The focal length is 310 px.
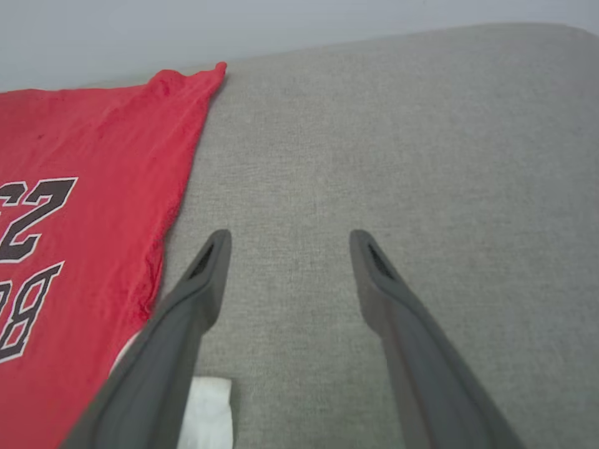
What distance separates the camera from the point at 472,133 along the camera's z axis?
237 millimetres

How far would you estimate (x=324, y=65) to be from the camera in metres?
0.315

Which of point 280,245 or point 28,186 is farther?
point 28,186

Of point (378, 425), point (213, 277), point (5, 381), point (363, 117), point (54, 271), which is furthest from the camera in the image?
point (363, 117)

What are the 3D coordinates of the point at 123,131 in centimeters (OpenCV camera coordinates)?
(-17.4, -9.3, 29.0)

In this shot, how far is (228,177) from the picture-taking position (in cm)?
23.7

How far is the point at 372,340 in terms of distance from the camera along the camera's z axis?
16.9cm

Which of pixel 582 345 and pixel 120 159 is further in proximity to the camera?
pixel 120 159

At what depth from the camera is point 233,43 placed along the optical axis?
1.612 ft

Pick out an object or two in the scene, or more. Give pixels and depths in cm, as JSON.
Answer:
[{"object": "grey woven cushion", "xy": [449, 186], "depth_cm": 21.2}]

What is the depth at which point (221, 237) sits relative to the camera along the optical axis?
0.332 ft

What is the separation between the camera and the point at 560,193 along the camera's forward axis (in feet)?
0.662

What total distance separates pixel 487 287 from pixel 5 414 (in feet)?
0.973

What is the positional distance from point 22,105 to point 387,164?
421 millimetres

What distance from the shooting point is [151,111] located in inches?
11.92

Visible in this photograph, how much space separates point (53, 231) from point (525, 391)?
0.328 m

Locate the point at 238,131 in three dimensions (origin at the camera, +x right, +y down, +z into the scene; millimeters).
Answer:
(-54, -83, 267)

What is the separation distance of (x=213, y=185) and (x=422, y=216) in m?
0.154
